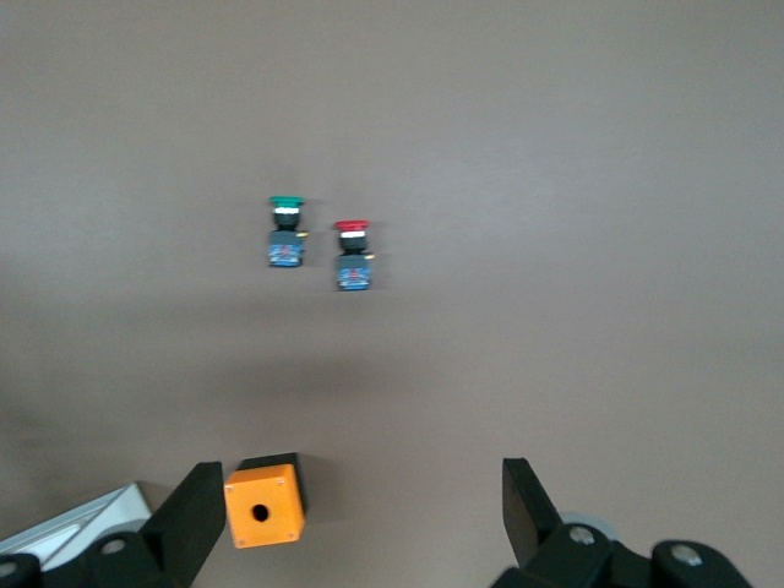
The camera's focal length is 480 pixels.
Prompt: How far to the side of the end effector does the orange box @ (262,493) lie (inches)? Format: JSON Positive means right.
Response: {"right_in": -5.2}

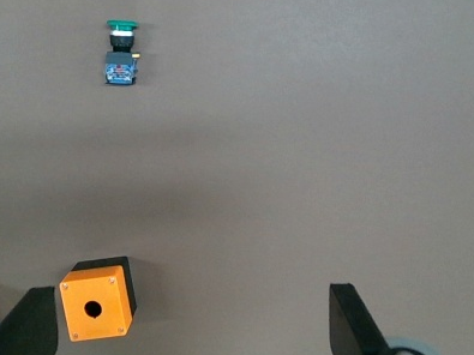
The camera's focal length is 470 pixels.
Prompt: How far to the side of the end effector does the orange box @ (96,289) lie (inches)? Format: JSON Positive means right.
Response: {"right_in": -5.5}

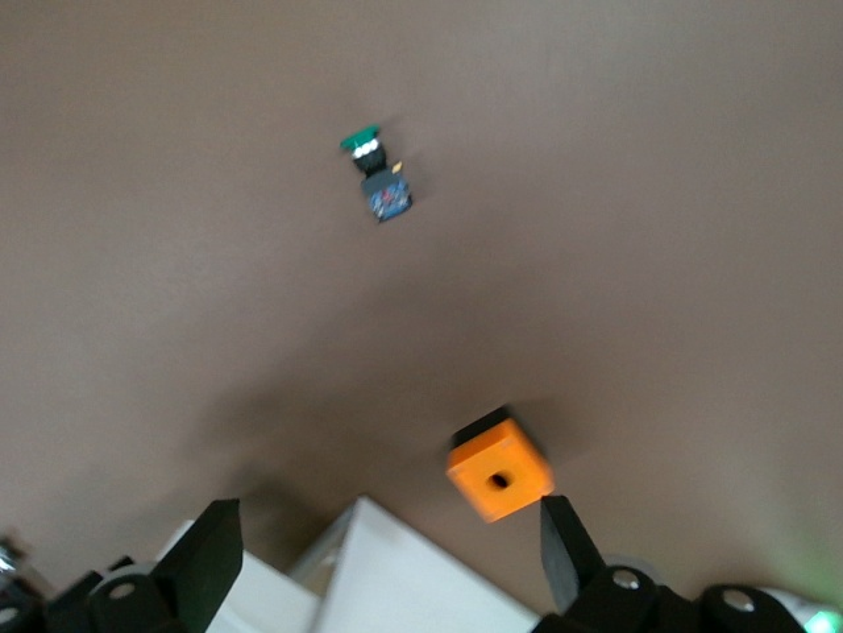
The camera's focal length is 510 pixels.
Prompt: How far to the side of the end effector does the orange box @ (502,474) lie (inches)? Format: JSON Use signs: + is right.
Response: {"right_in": 3.7}

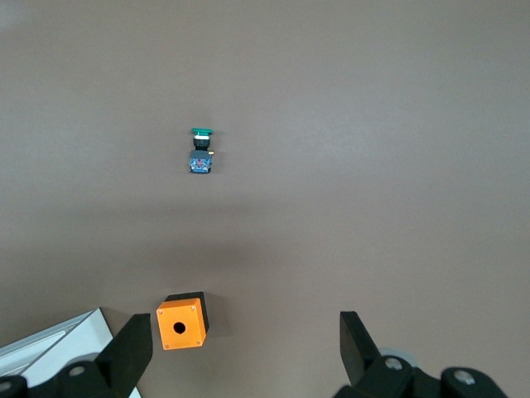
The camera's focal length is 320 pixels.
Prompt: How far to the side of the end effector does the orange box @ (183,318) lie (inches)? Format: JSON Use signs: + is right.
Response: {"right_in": -5.3}

